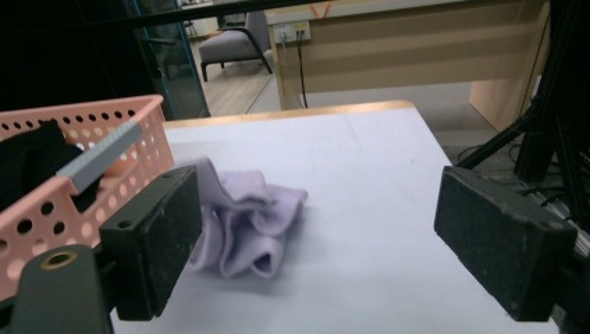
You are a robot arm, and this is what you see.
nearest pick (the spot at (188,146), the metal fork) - not in frame
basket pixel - (84,173)
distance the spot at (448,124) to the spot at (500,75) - 41 centimeters
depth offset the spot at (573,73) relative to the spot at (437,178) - 71 centimeters
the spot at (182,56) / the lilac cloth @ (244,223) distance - 193 centimeters
